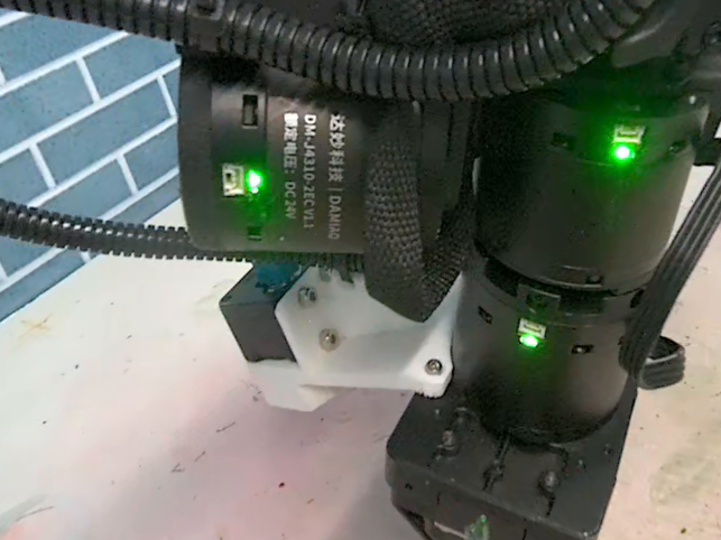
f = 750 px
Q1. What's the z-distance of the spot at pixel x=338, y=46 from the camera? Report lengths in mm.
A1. Around 142 mm.

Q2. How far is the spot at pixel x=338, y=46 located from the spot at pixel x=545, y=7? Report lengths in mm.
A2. Around 39 mm.

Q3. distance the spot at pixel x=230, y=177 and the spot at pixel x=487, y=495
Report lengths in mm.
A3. Around 112 mm.

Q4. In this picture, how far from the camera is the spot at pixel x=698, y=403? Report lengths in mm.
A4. Around 346 mm.

